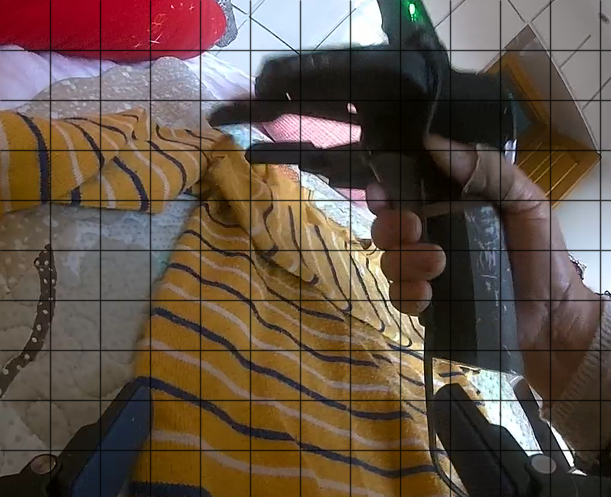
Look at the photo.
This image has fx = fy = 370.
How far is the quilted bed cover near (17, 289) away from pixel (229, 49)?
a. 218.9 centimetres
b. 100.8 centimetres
a

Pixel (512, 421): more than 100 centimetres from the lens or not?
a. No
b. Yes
a

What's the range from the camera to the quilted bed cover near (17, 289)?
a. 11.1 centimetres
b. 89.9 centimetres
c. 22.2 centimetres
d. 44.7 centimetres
a

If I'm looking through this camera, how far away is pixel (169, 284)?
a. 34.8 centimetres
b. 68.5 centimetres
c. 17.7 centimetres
c

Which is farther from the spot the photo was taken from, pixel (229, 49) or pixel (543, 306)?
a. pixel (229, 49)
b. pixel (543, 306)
a

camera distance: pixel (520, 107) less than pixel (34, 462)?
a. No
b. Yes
a

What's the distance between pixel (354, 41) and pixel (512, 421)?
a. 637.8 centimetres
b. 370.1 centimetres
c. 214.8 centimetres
c

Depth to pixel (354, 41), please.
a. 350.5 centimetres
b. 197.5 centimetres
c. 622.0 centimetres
b

